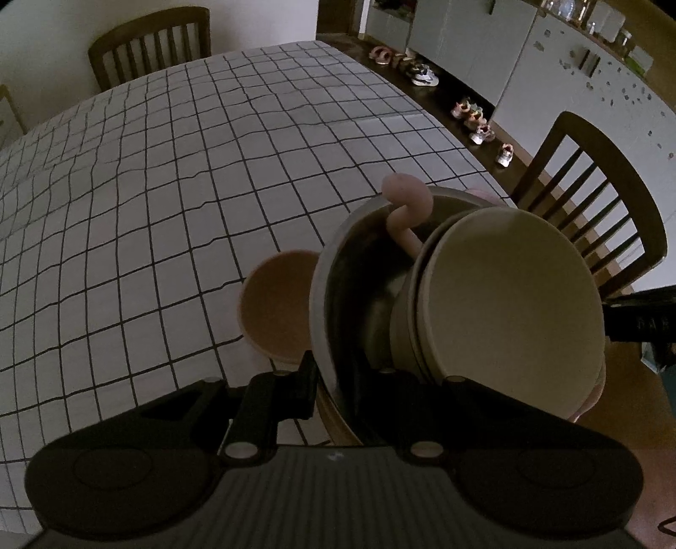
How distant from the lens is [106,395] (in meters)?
0.19

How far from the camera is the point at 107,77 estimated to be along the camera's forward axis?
0.72 meters

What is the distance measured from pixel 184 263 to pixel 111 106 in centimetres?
39.9

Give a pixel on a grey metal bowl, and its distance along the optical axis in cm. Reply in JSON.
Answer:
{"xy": [334, 296], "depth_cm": 16.1}

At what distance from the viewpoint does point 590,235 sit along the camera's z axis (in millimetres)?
1418

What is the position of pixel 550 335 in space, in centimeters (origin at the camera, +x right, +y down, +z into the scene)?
(12.6, 3.2, 15.2)

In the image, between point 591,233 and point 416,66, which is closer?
point 591,233

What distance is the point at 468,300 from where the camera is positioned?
163 mm

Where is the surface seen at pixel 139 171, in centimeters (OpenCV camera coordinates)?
(-23.2, -13.0, 30.3)

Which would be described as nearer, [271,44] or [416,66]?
[271,44]

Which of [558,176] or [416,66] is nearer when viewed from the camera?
[558,176]

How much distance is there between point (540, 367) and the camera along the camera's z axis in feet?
0.49

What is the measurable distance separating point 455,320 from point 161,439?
0.15 m

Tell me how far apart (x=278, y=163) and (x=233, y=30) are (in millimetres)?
1066

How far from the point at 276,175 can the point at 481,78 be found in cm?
209.0

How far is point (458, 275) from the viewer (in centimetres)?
15.9

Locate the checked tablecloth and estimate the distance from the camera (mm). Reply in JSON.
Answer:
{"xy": [169, 178], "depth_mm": 301}

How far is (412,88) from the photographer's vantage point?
1965 millimetres

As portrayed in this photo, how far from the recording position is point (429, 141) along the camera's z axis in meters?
0.38

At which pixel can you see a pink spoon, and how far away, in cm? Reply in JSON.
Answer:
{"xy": [406, 211], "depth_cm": 16.0}
